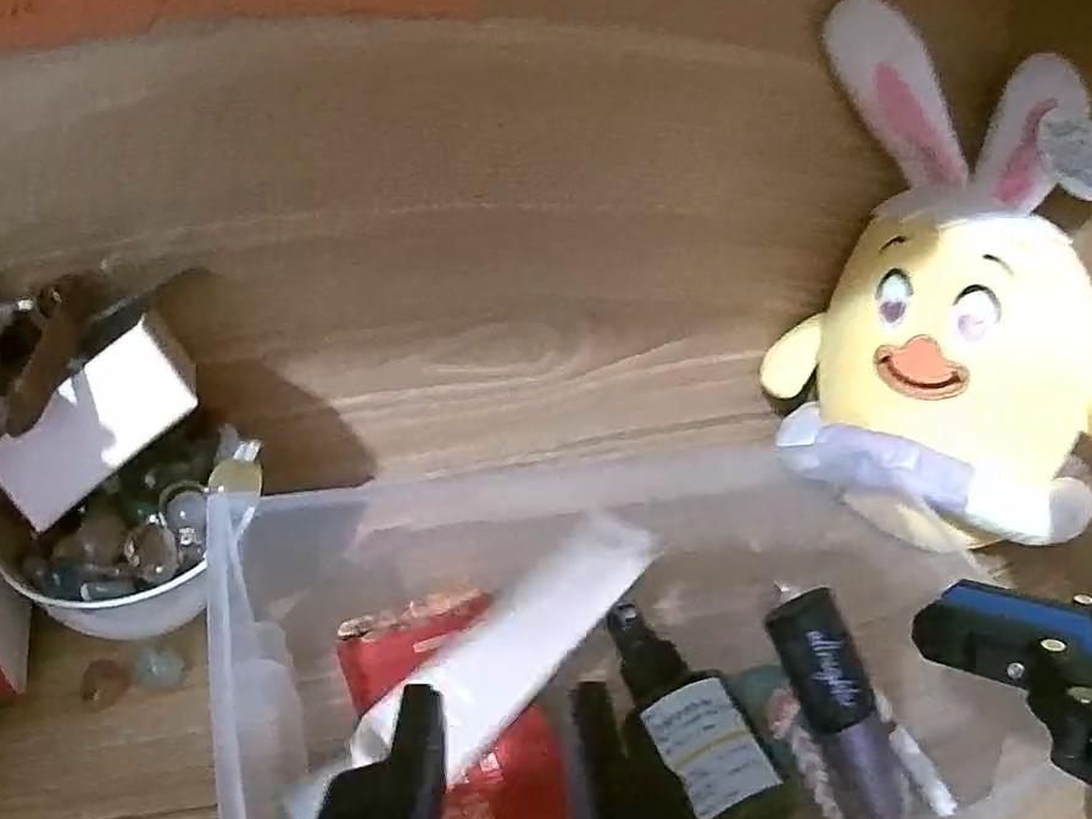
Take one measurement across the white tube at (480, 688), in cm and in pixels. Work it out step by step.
Real size: about 3.1 cm
Endpoints: (444, 646), (510, 722)
Size in pixels = sqrt((510 - 444)^2 + (722 - 646)^2) = 101 px
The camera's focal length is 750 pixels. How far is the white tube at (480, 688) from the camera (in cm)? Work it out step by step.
Distance = focal length * real size / size in pixels = 750 * 3.1 / 101 = 23.0 cm
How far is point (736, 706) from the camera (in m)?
0.220
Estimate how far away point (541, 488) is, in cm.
24.8
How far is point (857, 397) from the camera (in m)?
0.330
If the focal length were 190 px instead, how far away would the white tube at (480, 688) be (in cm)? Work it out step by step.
Distance = focal length * real size / size in pixels = 190 * 3.1 / 101 = 5.8 cm
